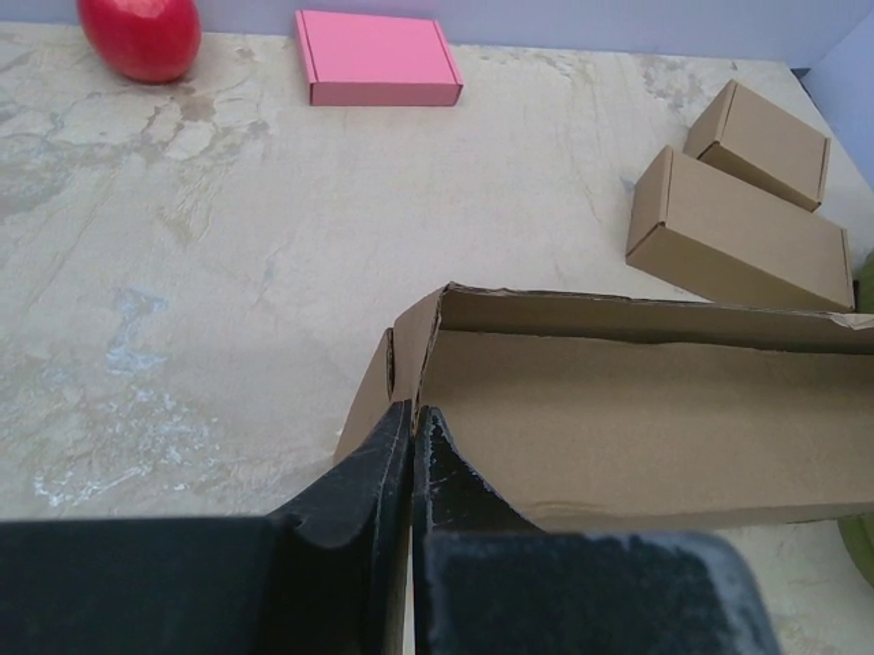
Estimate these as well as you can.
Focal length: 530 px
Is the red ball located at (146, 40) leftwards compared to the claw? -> yes
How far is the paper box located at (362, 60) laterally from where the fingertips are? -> The arm's lateral step to align the jaws with the paper box located at (362, 60) is 5.7 cm to the left.
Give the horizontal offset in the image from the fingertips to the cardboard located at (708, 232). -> Taken left-right from the claw, the cardboard located at (708, 232) is located 21.9 cm to the right.
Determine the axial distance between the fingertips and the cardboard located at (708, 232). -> Depth-wise, along the approach, the cardboard located at (708, 232) lies in front of the fingers by 25.7 cm.
